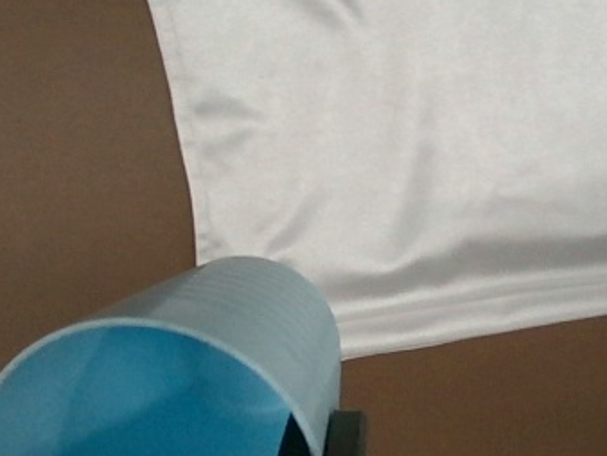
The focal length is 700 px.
What is the depth value of the point at [588, 130]? -> 43.3 centimetres
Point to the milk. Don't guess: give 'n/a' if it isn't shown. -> n/a
Please identify which of the point at [315, 97] and the blue cup at pixel [151, 404] is nearest the camera. Don't guess: give 'n/a' if it isn't shown. -> the blue cup at pixel [151, 404]
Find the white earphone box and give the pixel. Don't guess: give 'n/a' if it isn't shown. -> n/a
